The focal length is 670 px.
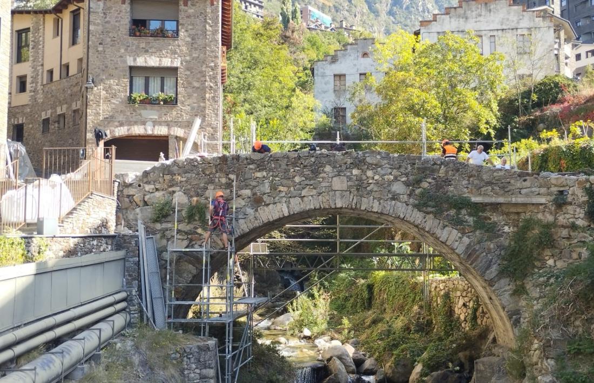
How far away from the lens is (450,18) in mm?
34000

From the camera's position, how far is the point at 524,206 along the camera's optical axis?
13164mm

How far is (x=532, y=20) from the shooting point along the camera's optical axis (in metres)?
33.6

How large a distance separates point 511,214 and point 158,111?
13350mm

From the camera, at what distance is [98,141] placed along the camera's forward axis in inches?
866

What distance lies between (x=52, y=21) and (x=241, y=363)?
20458 mm

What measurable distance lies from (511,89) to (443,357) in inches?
698

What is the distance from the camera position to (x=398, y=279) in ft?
76.7

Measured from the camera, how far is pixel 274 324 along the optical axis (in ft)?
82.4

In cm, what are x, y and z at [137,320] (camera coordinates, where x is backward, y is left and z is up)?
(-1203, 288, -232)

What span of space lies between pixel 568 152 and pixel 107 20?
15595mm

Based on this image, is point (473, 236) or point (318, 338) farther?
point (318, 338)

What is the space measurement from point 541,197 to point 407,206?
2590 millimetres

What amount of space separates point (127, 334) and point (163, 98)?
12.8 meters

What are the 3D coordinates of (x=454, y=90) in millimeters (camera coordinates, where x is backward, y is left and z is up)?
(-26672, -6321, 4030)

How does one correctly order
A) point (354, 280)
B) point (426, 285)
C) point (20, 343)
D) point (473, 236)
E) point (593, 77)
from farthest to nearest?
point (593, 77) → point (354, 280) → point (426, 285) → point (473, 236) → point (20, 343)

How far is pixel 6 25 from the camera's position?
1842 cm

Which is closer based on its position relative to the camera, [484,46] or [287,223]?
[287,223]

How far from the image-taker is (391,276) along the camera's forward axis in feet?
78.3

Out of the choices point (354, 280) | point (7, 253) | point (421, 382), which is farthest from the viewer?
point (354, 280)

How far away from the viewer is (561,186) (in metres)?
13.0

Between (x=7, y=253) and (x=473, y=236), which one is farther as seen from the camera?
(x=473, y=236)

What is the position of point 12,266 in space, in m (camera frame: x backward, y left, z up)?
(-7.79, 3.33, -0.88)
